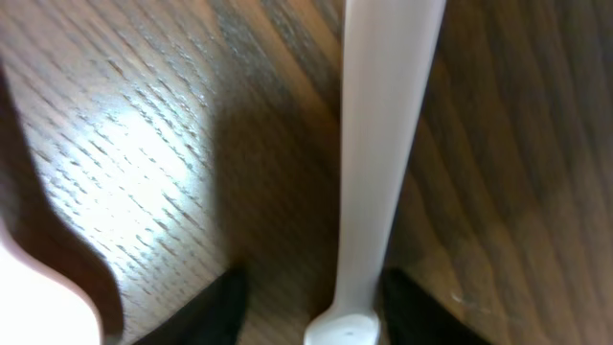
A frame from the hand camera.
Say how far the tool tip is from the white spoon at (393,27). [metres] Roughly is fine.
0.07 m.
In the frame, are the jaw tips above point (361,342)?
Yes.
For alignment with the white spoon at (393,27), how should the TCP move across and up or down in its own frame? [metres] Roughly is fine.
Right 0.02 m, up 0.07 m.
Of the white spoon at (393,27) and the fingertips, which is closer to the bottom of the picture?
The fingertips.
